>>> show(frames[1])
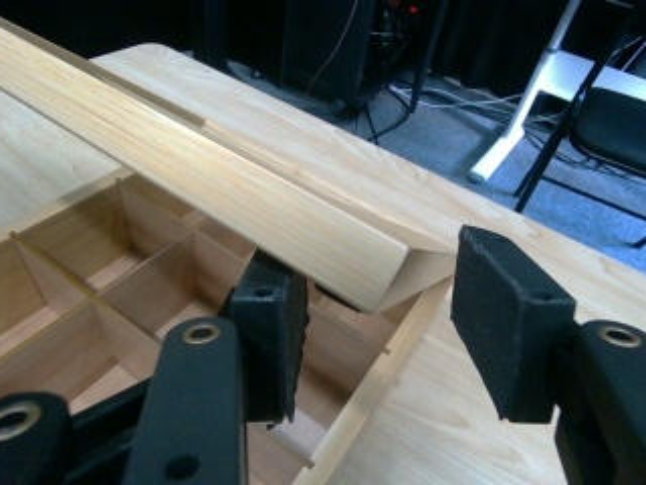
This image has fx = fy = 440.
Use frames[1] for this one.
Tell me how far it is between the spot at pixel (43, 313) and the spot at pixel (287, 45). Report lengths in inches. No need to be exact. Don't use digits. sixty inches
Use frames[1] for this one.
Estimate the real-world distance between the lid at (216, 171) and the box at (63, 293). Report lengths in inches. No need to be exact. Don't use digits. nine inches
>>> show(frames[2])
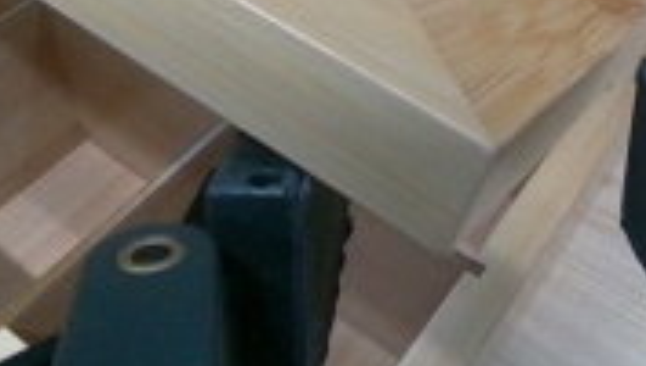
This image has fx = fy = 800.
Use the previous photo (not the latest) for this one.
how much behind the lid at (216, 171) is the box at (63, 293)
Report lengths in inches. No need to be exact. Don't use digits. seven inches
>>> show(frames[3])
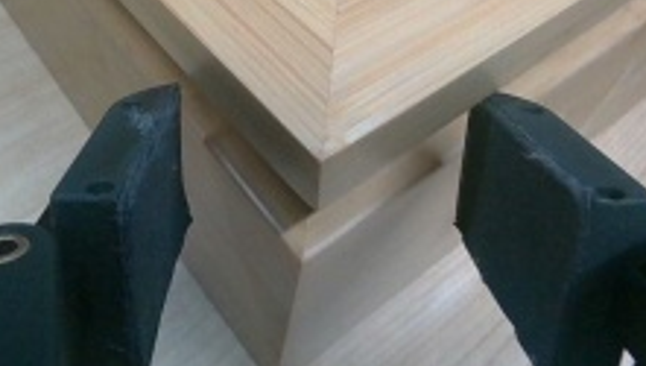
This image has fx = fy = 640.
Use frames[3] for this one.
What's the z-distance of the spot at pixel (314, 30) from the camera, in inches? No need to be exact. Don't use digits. three inches
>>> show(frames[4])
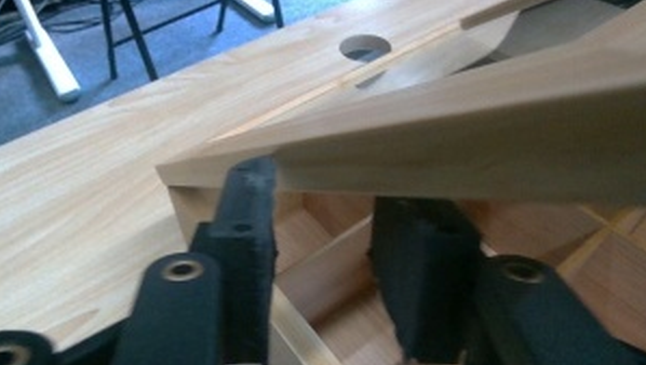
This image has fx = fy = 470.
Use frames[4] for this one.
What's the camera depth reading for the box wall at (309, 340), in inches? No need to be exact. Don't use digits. seven inches
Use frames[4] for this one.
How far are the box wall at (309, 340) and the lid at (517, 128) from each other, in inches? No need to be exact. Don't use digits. six inches
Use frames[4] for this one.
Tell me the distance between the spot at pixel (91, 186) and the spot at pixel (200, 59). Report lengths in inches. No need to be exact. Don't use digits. fifty-one inches
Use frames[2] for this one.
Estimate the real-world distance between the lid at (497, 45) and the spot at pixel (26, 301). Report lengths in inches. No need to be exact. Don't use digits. five inches
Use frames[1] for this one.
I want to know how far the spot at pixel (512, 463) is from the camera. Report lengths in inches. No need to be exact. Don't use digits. eleven inches
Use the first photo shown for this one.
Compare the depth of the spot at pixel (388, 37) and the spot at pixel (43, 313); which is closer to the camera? the spot at pixel (43, 313)
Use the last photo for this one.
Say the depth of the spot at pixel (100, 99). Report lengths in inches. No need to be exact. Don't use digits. fifty-four inches
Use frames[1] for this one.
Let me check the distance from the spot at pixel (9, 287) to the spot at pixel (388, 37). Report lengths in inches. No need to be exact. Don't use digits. seventy inches
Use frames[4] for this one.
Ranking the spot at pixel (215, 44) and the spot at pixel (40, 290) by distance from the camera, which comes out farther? the spot at pixel (215, 44)
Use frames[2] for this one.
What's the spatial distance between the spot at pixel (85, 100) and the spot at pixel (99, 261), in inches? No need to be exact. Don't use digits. eight inches
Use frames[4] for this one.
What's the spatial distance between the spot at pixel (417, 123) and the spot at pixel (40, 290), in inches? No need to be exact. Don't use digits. eleven inches
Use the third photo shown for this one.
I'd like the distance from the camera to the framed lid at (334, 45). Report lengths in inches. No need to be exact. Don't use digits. three inches
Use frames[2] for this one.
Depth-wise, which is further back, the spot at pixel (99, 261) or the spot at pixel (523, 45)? the spot at pixel (523, 45)
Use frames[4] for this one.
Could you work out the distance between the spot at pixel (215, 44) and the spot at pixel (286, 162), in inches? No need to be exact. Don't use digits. sixty-three inches
